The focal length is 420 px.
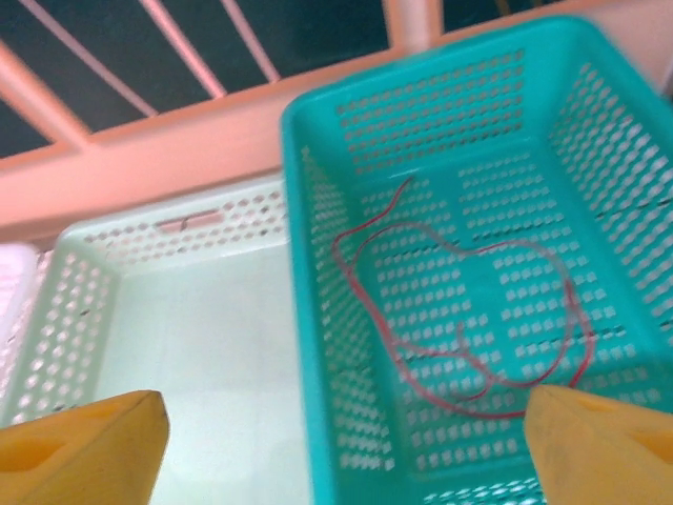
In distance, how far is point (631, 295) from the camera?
30.2 centimetres

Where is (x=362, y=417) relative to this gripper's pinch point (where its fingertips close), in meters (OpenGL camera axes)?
(0.015, -0.071, -0.179)

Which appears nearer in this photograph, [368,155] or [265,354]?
[265,354]

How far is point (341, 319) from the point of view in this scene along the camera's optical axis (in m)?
0.297

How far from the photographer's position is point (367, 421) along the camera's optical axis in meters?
0.278

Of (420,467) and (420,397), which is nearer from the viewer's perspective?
(420,467)

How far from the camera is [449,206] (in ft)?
1.278

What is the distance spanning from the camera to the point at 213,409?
35.2cm

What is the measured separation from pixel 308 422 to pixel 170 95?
0.319m

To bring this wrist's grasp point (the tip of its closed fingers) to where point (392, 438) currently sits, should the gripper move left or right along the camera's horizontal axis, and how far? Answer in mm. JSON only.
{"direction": "right", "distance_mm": 39}

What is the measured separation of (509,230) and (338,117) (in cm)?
18.2

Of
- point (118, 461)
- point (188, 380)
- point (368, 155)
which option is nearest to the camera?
point (118, 461)

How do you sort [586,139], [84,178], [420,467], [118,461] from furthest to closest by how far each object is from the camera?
[84,178] → [586,139] → [420,467] → [118,461]

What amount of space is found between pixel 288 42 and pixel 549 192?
0.262 metres

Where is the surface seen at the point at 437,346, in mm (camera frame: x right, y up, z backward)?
(80, -71, -328)

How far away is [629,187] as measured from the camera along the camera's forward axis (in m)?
0.297

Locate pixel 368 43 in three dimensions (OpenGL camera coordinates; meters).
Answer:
(0.028, 0.183, -0.354)

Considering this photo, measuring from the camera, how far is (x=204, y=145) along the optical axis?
434 millimetres

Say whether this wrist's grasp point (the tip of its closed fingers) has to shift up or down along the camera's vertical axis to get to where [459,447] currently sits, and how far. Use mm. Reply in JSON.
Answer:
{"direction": "down", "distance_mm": 99}

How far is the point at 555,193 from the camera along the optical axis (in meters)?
0.367

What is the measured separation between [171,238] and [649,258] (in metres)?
0.399

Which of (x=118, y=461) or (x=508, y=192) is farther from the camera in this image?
(x=508, y=192)

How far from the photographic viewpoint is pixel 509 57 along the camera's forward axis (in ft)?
1.147

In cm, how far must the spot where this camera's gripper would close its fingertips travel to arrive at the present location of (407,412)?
23.7

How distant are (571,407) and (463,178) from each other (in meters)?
0.349

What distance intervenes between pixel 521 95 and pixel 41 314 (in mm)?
464

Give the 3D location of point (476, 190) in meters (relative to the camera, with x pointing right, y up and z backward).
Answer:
(0.132, 0.062, -0.390)
